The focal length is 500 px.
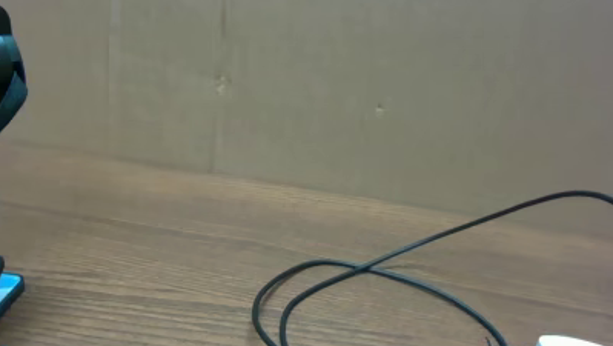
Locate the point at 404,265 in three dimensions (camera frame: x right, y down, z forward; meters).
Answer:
(0.094, 0.090, 0.495)

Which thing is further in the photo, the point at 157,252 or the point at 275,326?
the point at 157,252

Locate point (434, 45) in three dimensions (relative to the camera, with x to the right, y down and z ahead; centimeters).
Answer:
(13.6, -13.8, 56.6)

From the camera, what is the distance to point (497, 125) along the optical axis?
23.19 inches

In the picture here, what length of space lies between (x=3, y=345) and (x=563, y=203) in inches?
23.29

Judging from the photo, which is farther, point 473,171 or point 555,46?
point 473,171

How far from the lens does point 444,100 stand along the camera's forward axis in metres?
0.58

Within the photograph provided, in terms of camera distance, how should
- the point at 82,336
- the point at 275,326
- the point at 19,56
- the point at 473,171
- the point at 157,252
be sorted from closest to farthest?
1. the point at 19,56
2. the point at 82,336
3. the point at 275,326
4. the point at 157,252
5. the point at 473,171

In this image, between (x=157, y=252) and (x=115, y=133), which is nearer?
(x=157, y=252)

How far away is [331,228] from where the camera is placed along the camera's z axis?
542 mm

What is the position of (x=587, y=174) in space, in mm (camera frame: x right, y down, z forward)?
(315, 3, 599)

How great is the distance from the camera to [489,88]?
57.6 centimetres

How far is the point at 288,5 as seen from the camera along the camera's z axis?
56.4 centimetres

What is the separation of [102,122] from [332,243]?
0.34m

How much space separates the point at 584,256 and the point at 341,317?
314 millimetres

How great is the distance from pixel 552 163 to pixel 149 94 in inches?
18.92

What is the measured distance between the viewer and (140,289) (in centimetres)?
40.0

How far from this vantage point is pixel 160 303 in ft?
1.27

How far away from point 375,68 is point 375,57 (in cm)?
1.2

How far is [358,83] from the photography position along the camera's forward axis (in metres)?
0.59

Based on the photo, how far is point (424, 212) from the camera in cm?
61.0

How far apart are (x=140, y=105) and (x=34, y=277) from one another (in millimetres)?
282

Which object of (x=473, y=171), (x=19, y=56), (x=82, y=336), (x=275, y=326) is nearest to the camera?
(x=19, y=56)
